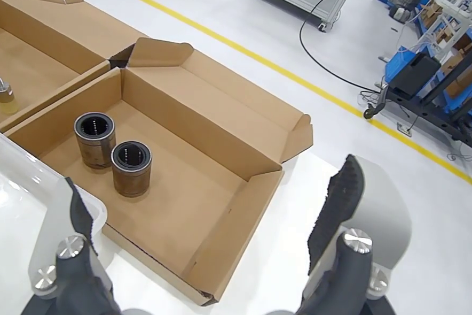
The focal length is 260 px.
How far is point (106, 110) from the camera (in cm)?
45.5
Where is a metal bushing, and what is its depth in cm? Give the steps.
Location: (132, 159)
Endpoints: (131, 140), (131, 197)
Size in the image = 197 − 140 = 57 px
True size ≈ 8.2 cm
Distance from the camera = focal length × true size / size in the image = 260 × 8.2 / 57 = 37.4 cm
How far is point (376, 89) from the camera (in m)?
2.119
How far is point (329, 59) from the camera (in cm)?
219.9
